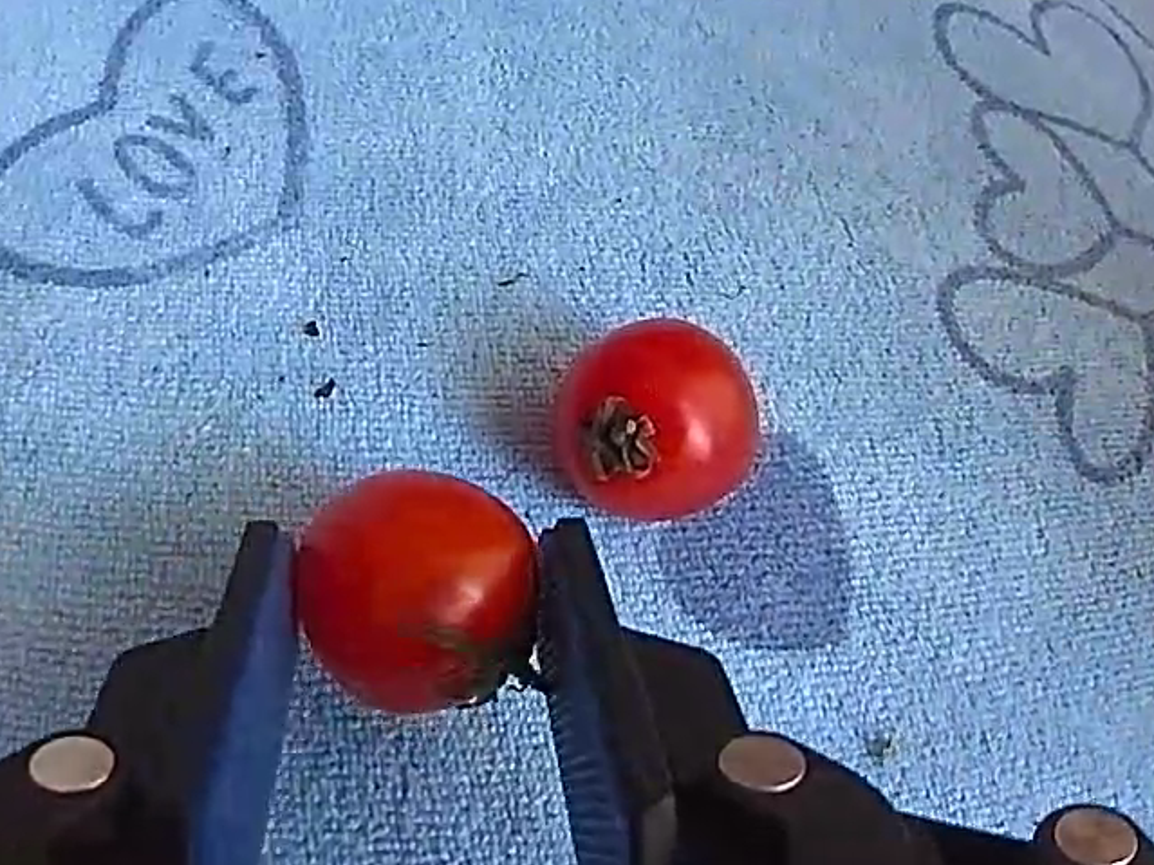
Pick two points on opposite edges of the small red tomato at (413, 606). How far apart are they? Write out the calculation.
Real size ~ 2.6 cm
Endpoints: (413, 470), (413, 712)
Size in pixels = 712 - 470 = 242 px
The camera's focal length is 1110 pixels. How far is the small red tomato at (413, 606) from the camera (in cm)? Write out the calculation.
Depth = focal length * real size / size in pixels = 1110 * 2.6 / 242 = 11.9 cm
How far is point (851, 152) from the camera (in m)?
0.22
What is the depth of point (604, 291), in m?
0.19
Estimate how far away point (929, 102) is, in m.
0.24
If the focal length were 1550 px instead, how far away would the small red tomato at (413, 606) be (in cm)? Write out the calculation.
Depth = focal length * real size / size in pixels = 1550 * 2.6 / 242 = 16.7 cm
